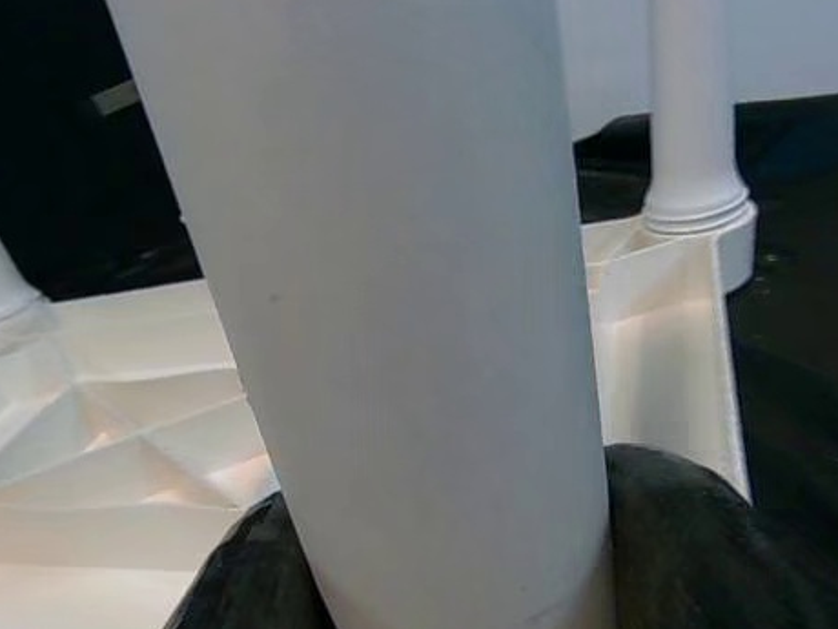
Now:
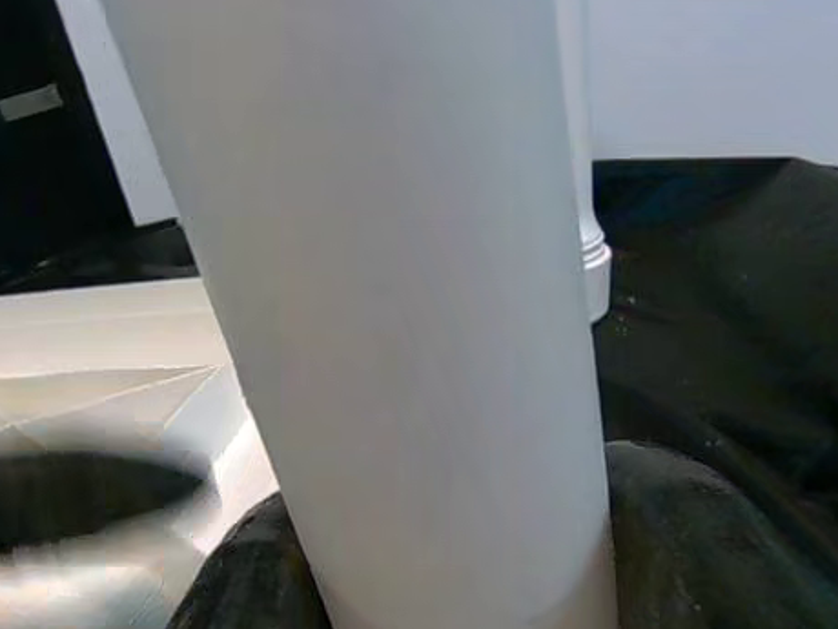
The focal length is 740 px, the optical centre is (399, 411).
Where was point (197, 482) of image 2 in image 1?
hidden
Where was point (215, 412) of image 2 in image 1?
hidden
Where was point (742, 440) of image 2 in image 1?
out of view
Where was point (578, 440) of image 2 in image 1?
moved
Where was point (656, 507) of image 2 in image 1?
on the gripper
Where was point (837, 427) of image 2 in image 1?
out of view
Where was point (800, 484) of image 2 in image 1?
out of view
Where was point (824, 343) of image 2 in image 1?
out of view
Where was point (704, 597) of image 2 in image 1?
on the gripper
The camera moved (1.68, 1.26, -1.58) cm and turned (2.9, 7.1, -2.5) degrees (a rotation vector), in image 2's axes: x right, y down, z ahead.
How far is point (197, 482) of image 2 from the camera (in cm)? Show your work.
Match in image 1: hidden, so can't triangulate
Depth by eye ≈ 15.9 cm
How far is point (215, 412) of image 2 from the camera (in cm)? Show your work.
Match in image 1: hidden, so can't triangulate
Depth by eye ≈ 37.1 cm
